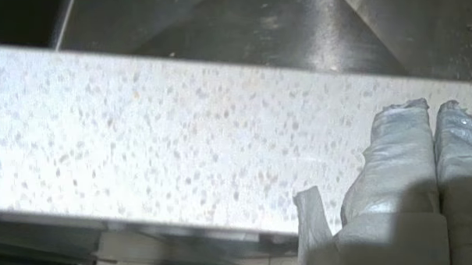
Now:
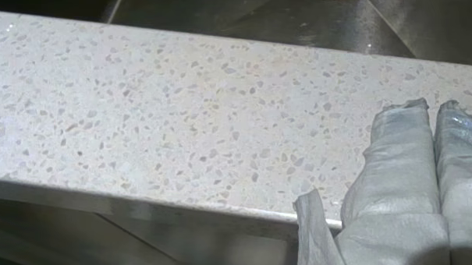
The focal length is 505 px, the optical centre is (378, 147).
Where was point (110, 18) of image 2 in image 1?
[68, 13]
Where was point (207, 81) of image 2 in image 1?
[184, 106]
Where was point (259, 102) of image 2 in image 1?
[233, 125]
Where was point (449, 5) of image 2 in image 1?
out of view
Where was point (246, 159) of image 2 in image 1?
[227, 179]
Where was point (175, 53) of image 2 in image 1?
[150, 80]
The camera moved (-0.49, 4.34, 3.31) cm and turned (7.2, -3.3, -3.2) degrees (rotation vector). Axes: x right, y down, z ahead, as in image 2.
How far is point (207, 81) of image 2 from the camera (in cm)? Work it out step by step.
In image 1: (184, 106)
Lens distortion: small
Corrected for the turn = (184, 106) rotated by (-7.2, 3.3, 3.2) degrees = (218, 160)
Parallax in y = 160 − 81 = 79 px
Pixels from centre = 160 − 147 = 13 px
Depth = (focal length × move down − pixels from centre × move ahead) / parallax = (505 × 4.34 − 13 × 3.31) / 79 = (2191.7 − 43.03) / 79 = 2148.67 / 79 = 27.2 cm
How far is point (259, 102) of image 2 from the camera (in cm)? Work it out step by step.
In image 1: (233, 125)
Lens distortion: small
Corrected for the turn = (233, 125) rotated by (-7.2, 3.3, 3.2) degrees = (264, 181)
Parallax in y = 181 − 102 = 79 px
Pixels from centre = 181 − 147 = 34 px
Depth = (focal length × move down − pixels from centre × move ahead) / parallax = (505 × 4.34 − 34 × 3.31) / 79 = (2191.7 − 112.54) / 79 = 2079.16 / 79 = 26.3 cm
